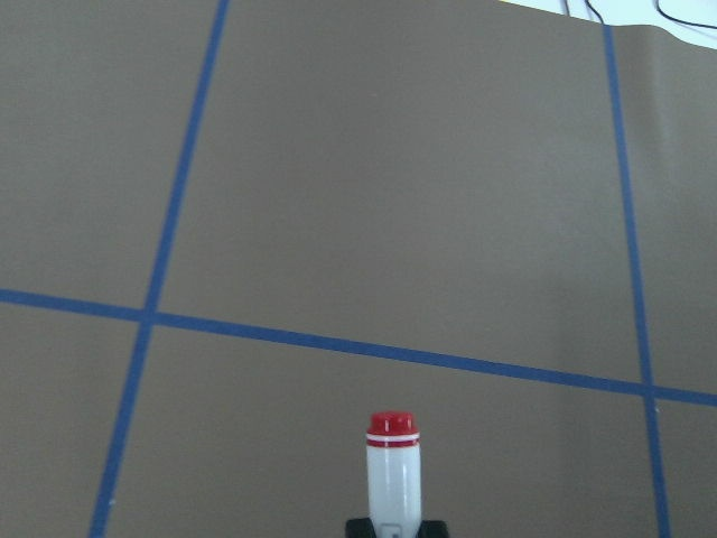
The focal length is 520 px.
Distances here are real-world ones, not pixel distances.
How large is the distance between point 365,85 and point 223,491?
1.213 feet

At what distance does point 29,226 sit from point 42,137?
8.1 centimetres

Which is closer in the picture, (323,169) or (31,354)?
(31,354)

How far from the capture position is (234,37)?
1.615ft

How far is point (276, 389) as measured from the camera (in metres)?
0.39

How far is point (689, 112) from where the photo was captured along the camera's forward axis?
54.3 centimetres

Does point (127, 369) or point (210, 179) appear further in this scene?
point (210, 179)

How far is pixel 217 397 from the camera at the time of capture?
380 millimetres

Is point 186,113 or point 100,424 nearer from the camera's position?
point 100,424

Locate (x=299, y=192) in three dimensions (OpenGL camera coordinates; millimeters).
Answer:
(-51, 68, -446)

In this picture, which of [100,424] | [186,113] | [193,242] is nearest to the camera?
[100,424]

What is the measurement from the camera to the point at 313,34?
50.7cm

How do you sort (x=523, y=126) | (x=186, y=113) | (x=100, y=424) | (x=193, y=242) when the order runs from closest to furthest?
(x=100, y=424) → (x=193, y=242) → (x=186, y=113) → (x=523, y=126)

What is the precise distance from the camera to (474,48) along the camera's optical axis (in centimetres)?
53.1

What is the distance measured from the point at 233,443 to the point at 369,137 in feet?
0.93

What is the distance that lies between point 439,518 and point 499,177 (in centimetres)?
29.4

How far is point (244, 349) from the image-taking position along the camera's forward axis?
39.5 cm

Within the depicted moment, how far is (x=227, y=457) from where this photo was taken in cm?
36.7

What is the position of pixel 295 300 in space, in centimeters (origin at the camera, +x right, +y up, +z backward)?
(-5.0, -2.4, -41.3)

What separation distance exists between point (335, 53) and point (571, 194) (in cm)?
26.2

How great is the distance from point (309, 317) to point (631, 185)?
0.34 metres

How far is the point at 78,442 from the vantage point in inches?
14.04

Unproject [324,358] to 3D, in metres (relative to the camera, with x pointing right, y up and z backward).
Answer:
(-0.026, -0.067, -0.401)
